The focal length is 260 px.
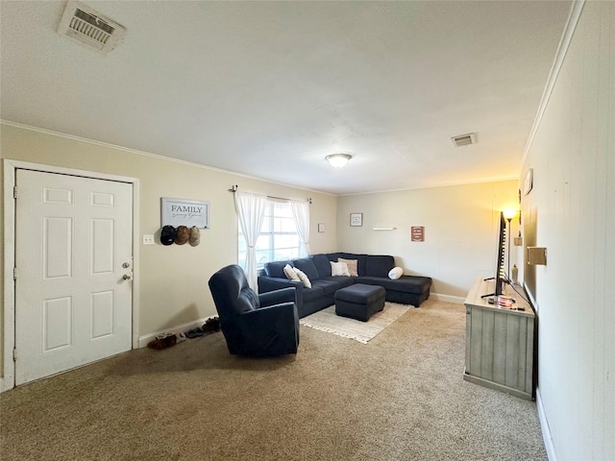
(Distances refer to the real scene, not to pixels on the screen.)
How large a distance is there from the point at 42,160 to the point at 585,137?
400 centimetres

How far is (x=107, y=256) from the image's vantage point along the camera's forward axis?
2.91 metres

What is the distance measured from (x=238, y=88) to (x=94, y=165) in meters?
2.16

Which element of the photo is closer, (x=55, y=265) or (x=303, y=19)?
(x=303, y=19)

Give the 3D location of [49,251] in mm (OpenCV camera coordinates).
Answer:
(-2546, 204, 2539)

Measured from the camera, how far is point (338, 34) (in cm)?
126

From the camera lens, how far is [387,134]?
8.42 feet

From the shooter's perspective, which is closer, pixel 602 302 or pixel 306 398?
pixel 602 302

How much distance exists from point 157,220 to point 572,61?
3913 mm

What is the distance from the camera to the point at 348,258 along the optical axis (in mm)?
6082

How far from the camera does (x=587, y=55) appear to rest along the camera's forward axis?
102 cm

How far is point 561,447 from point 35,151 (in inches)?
179

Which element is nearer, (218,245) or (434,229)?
(218,245)

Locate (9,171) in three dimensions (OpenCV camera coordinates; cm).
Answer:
(-268, -53, 231)

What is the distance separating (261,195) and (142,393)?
129 inches

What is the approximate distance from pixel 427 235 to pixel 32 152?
19.7 feet

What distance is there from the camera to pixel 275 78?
5.36 ft

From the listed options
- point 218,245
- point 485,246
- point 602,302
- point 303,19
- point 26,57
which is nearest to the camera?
point 602,302

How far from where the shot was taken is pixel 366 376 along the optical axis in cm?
251

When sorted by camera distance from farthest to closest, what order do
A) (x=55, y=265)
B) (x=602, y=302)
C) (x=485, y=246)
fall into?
(x=485, y=246), (x=55, y=265), (x=602, y=302)

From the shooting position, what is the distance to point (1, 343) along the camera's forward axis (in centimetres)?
231

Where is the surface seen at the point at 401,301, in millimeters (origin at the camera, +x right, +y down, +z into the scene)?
(1805, 1361, 4957)

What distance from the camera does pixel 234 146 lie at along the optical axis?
2.94 meters
